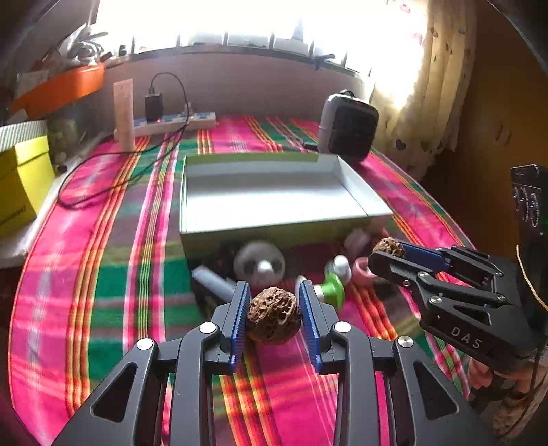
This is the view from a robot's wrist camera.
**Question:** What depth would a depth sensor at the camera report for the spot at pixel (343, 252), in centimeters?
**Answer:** Looks like 22.2 cm.

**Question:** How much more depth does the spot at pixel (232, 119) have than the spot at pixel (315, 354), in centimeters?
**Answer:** 43.2 cm more distance.

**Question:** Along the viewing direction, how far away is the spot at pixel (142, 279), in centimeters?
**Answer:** About 16.1 cm.

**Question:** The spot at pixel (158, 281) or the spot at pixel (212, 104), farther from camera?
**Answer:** The spot at pixel (212, 104), by depth.

